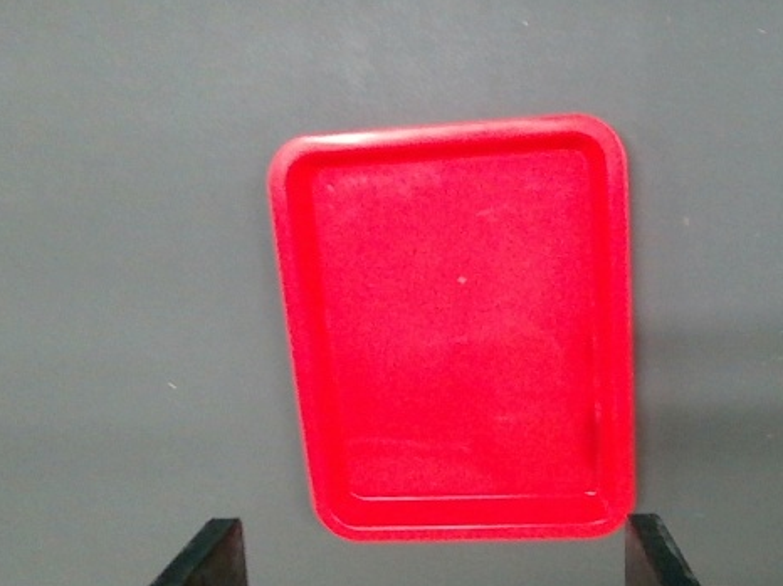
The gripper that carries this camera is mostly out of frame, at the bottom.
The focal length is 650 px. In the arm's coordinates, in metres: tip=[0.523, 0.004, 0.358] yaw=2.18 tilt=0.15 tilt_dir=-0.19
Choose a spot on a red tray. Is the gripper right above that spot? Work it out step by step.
Red tray: pixel (452, 254)
Going straight down, the gripper lands at: (513, 305)
Gap right in the image ≈ -0.047 m
Gap up in the image ≈ 0.040 m
Image right, in the arm's axes = (cos(yaw), sin(yaw)) = (cos(2.18), sin(2.18)) = (-0.572, 0.820)
Image up, in the arm's axes = (-sin(yaw), cos(yaw)) = (-0.820, -0.572)
Move = gap right × image right + gap up × image up = -0.047 × (-0.572, 0.820) + 0.040 × (-0.820, -0.572) = (-0.006, -0.061) m
New position = tip + move = (0.523, 0.004) + (-0.006, -0.061) = (0.517, -0.057) m
Length of the move = √((-0.006)² + (-0.061)²) = 0.061 m
Lined up (within 0.02 m)? 0.061 ≥ 0.02, so no
